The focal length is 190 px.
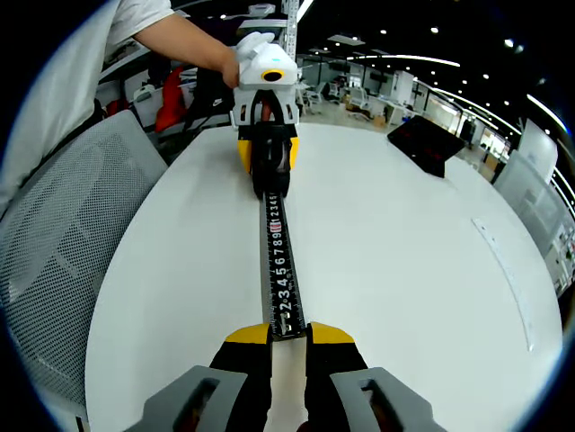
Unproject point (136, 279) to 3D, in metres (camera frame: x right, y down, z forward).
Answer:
(-0.154, 0.050, 0.140)

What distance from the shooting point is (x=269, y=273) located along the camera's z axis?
149mm

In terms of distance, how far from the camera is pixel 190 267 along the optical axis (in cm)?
15.9

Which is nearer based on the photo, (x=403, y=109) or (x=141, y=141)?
(x=141, y=141)

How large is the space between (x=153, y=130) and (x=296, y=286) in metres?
1.35

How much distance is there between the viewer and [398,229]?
20.8cm

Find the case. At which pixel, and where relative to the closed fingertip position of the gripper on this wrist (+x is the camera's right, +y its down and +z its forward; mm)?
(268,161), offset (-28, -137, 77)

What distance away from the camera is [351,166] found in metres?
0.32

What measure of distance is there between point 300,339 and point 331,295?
0.157 feet

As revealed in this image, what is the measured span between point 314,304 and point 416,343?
0.327 ft

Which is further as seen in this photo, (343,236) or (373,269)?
(343,236)

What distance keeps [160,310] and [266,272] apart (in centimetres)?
10.2

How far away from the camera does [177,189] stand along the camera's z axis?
0.25 metres

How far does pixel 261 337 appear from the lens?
0.279ft

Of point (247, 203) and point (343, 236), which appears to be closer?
point (343, 236)

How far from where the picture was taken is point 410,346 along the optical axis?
0.11 meters

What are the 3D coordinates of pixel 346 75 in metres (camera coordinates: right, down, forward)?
(1.607, -4.381, 3.931)

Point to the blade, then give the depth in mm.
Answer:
[279, 278], 144 mm

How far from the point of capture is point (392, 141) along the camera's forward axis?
46.7cm
